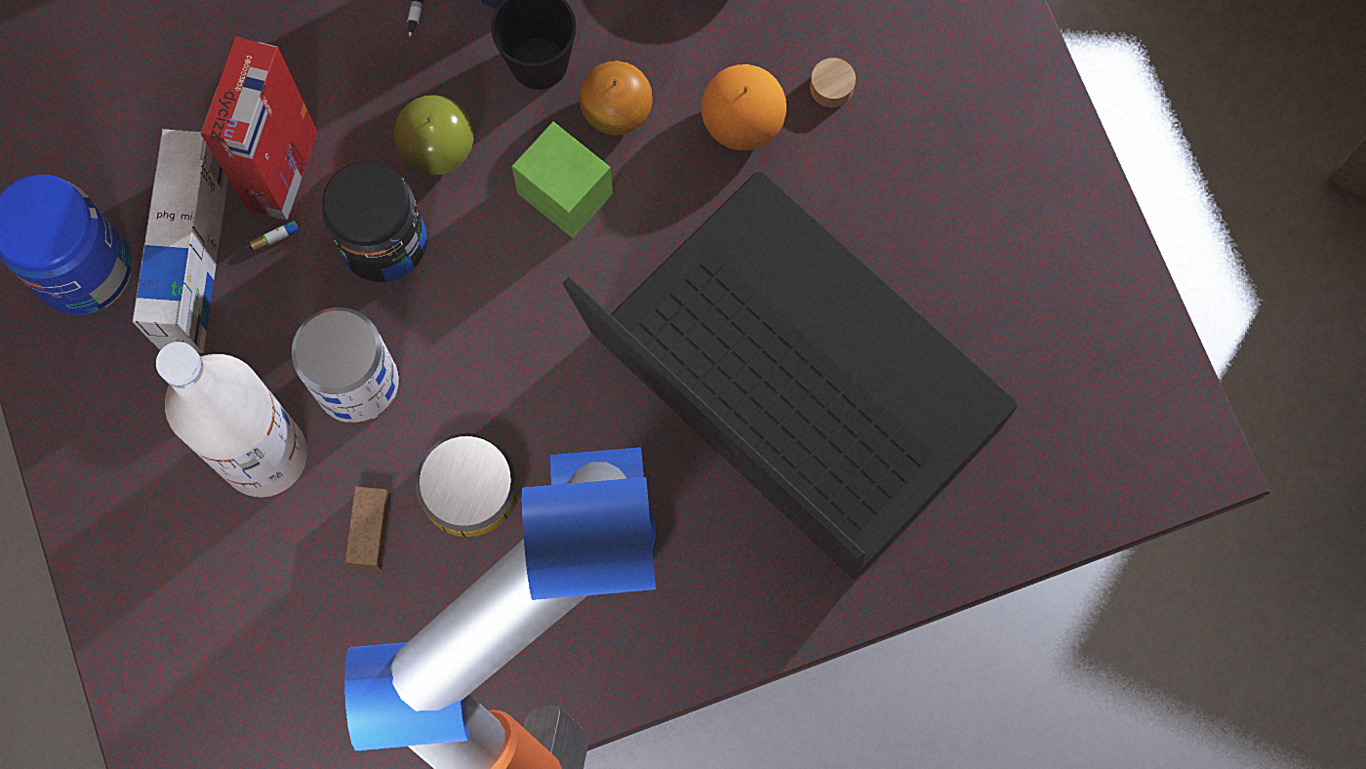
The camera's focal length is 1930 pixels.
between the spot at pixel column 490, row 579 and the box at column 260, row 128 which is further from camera The box at column 260, row 128.
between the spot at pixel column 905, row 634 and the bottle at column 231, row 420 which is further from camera The spot at pixel column 905, row 634.
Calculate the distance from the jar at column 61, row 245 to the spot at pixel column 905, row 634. 1.24 metres.
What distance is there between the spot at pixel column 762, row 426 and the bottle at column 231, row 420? 0.46 metres.
